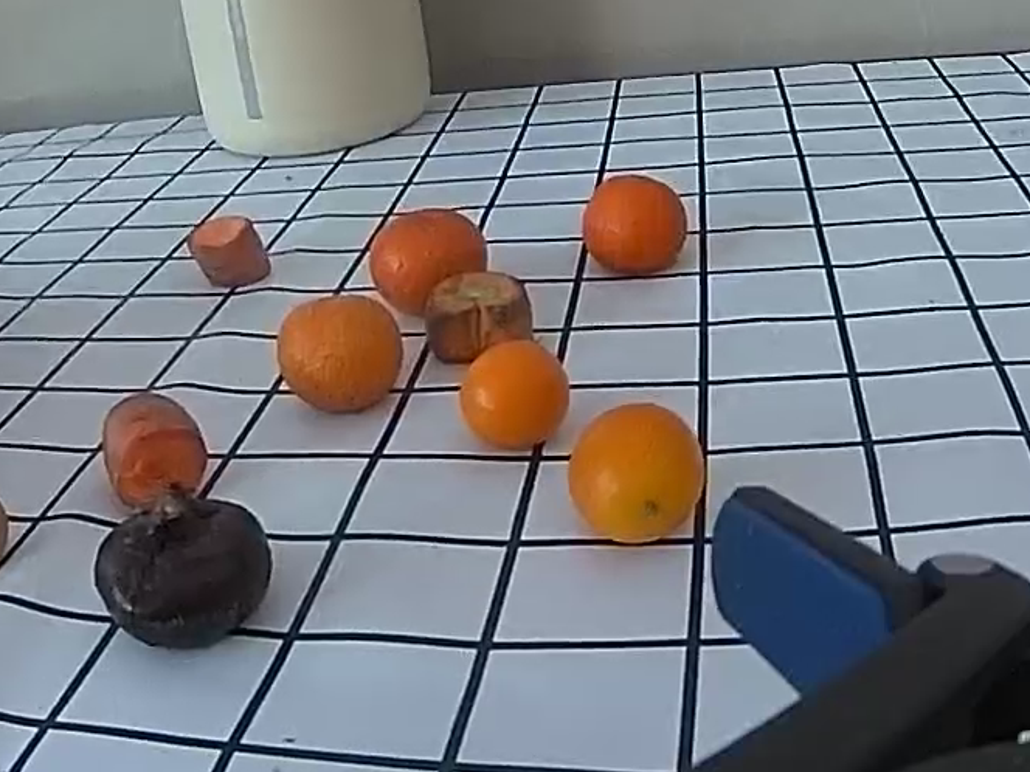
If a divider were set up midway between the orange at (633, 467) and the dark round fruit at (185, 565), which compartment would the orange at (633, 467) end up in, from the camera's view: left or right?
Answer:
right
Quick one: tapping the orange at (633, 467) to move it farther from the dark round fruit at (185, 565). left or right side, as seen in the image?
Answer:
left
